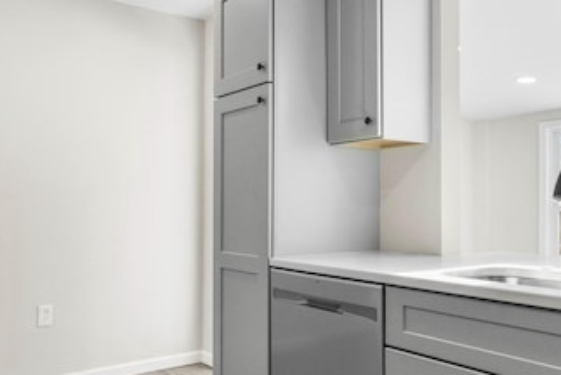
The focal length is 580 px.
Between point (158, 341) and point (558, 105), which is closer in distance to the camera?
point (158, 341)

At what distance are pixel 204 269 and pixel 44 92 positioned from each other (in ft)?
4.95

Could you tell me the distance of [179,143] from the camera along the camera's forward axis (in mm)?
3882

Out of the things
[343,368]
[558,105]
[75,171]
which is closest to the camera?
[343,368]

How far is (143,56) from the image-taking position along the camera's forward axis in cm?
375

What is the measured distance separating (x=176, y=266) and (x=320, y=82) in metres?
1.84

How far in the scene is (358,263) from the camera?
6.86ft

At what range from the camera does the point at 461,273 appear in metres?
1.90

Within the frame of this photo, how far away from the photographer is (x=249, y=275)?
94.9 inches

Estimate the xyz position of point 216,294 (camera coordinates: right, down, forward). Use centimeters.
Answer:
(-30, 49, 263)

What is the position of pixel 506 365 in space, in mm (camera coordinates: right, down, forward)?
(564, 447, 1437)

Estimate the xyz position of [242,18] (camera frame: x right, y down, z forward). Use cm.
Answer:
(-17, -72, 256)

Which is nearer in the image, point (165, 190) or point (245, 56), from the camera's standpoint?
point (245, 56)

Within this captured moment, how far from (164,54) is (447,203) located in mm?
2217

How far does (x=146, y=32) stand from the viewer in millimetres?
3782

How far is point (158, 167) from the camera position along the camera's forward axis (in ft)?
12.4

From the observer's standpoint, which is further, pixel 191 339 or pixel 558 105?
pixel 558 105

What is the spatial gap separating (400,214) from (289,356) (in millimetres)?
858

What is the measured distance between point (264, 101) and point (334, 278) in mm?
812

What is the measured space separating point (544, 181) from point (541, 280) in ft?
15.1

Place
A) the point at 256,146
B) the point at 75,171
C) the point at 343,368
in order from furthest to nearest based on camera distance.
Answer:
the point at 75,171 > the point at 256,146 > the point at 343,368

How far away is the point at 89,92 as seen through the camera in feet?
11.5

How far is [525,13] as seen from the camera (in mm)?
3502
